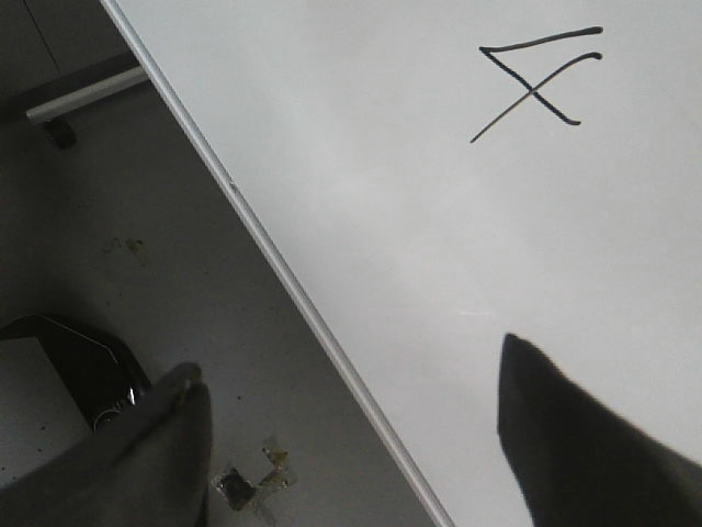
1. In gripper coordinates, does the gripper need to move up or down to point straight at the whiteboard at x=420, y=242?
Down
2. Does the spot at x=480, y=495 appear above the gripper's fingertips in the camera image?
No
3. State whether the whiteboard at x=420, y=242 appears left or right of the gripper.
Right!
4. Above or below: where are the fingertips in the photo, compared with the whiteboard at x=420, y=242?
Below
